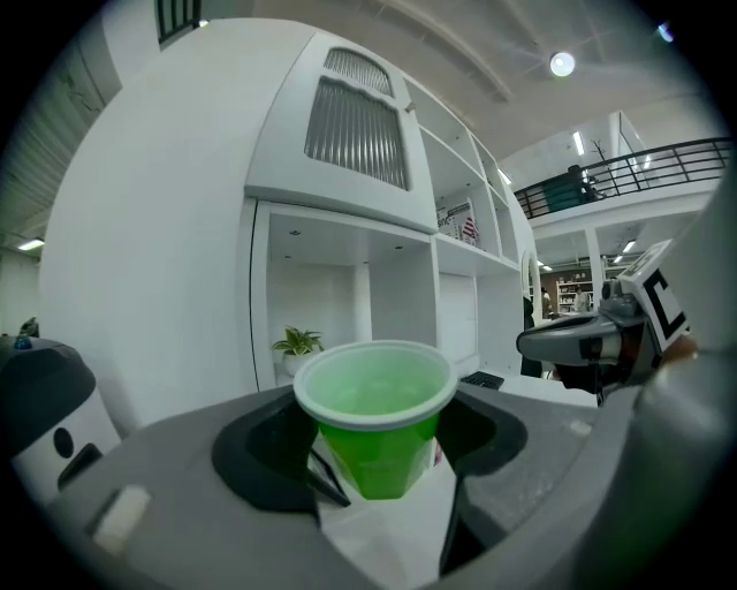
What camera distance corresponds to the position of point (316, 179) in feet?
0.57

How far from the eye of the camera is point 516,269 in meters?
0.61

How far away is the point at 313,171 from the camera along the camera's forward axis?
17.3 centimetres

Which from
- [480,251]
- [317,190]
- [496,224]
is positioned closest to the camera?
[317,190]

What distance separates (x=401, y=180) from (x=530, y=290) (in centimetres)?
195.0

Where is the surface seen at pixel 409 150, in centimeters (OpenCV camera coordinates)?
(7.3, -27.5, 26.6)

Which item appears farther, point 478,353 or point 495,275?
point 478,353

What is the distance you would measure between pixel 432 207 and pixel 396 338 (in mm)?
272

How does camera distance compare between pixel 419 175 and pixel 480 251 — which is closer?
pixel 419 175

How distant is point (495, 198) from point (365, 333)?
773mm

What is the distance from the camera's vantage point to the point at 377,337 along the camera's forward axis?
0.44m

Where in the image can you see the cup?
[374,409]

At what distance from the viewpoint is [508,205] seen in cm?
64.6

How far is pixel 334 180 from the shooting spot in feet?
0.61

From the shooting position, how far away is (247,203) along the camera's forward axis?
0.487ft

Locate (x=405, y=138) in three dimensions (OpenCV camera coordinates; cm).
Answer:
(6.9, -30.7, 26.6)

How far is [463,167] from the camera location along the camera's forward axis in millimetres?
453

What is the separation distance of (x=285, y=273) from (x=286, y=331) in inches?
8.79
